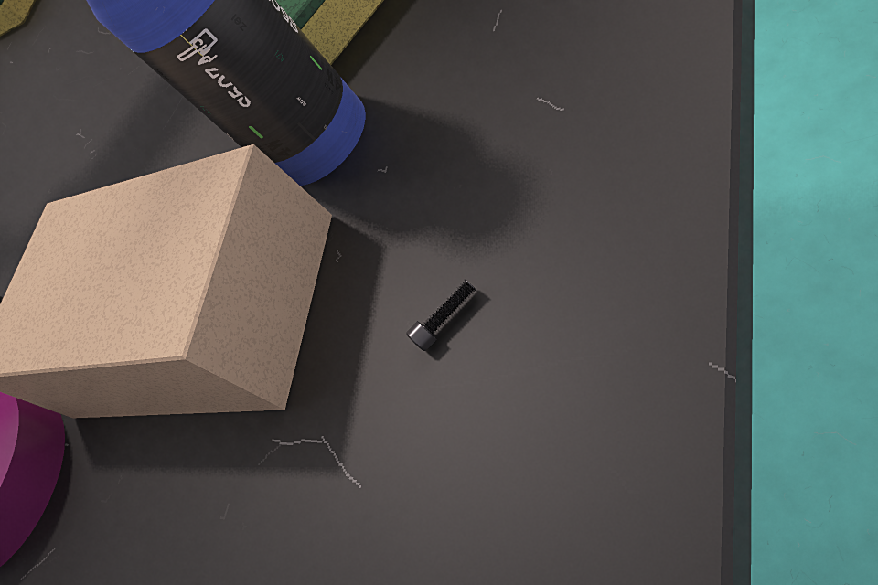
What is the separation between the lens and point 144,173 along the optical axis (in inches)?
13.14

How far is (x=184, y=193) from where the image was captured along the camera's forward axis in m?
0.224

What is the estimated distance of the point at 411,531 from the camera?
0.587 ft

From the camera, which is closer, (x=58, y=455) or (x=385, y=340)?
(x=385, y=340)

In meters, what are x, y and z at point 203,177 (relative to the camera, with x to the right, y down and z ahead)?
(-0.075, -0.037, 0.223)

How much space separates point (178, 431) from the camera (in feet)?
0.782

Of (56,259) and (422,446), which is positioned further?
(56,259)

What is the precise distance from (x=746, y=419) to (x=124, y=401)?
193 mm

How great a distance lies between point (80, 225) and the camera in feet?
0.815

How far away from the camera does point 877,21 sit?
1.034 metres

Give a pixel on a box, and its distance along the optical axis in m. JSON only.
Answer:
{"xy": [165, 292], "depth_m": 0.204}

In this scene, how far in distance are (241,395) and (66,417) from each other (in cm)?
10.9

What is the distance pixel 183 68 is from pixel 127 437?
130mm

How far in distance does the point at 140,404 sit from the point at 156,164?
0.462 feet

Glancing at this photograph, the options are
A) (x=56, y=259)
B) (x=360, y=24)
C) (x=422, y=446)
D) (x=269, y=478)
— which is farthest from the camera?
(x=360, y=24)

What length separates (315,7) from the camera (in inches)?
11.03

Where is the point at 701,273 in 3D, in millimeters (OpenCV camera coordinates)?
(65, -5, 173)

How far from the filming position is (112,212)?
0.792 feet
